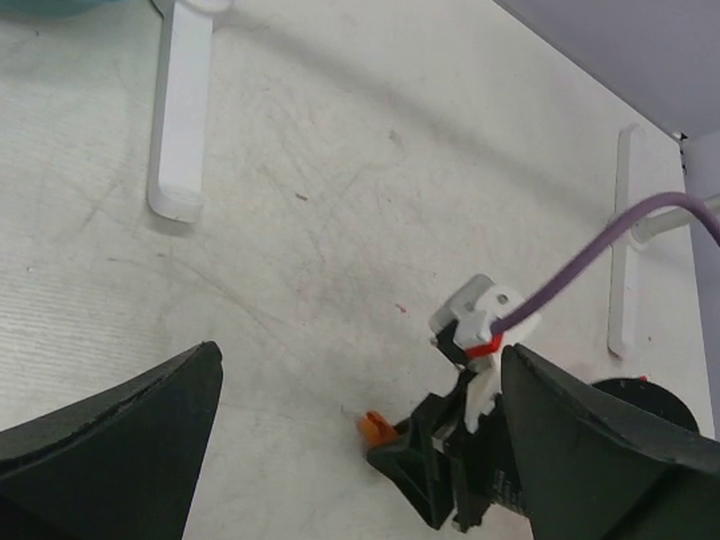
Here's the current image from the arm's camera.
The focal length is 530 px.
which of the surface at [186, 479] and the surface at [60, 513] does the camera see from farther away
Answer in a sentence.
The surface at [186, 479], it's more distant.
What is the depth value of the surface at [142, 349]? A rough figure will do. Tell me briefly.
333 mm or so.
Estimate, in the real 3D scene, the distance from the surface at [186, 479] to the surface at [629, 481]. A rough figure will do. Answer in a sentence.
That's roughly 96 mm.
How far is the surface at [629, 481] from me, looking through this camera? A rough figure will do. Answer in a sentence.
It's 70 mm away.
Depth reading at the surface at [382, 382]? A rough figure will do. Tell me briefly.
Around 430 mm.
For this image, determine the depth of the surface at [186, 177]. A rough figure will do. Tell me briefly.
Roughly 356 mm from the viewpoint.
what's the real distance the surface at [186, 177] to the surface at [382, 382]
A rough figure will do. Answer in a sentence.
It's about 218 mm.
Is the surface at [343, 412] less than 700 mm away from where the picture was taken?
Yes.
